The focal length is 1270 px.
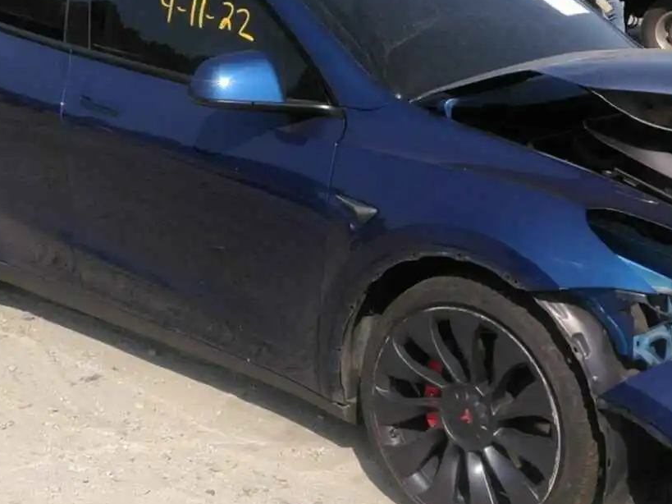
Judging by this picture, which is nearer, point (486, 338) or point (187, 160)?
point (486, 338)

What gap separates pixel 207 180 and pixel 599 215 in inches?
53.9

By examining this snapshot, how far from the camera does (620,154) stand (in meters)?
3.54

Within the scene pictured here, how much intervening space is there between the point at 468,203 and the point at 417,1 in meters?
1.07

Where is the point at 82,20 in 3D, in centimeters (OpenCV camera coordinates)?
(-92, -84, 464)

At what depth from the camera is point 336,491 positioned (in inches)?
157

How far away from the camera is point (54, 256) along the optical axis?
4.75 meters

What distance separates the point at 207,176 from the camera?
4.10 m

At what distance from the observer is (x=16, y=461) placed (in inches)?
167

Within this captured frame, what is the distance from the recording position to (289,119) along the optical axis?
12.9 feet

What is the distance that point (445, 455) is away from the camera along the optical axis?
368 centimetres

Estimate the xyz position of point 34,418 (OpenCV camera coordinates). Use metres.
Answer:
(-1.06, 0.58, 4.54)

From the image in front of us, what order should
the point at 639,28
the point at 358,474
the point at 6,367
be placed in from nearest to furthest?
the point at 358,474 < the point at 6,367 < the point at 639,28

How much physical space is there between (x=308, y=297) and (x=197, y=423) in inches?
32.5

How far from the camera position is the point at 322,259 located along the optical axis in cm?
383

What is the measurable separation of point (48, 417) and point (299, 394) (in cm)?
103

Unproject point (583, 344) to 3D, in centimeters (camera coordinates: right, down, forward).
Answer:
(65, 24, 328)

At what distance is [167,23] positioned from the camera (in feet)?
14.4

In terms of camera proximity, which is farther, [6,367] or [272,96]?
[6,367]

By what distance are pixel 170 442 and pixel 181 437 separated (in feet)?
0.16

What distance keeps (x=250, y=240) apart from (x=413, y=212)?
2.17ft

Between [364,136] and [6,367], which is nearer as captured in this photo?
[364,136]

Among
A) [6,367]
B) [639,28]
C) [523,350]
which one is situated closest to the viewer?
[523,350]
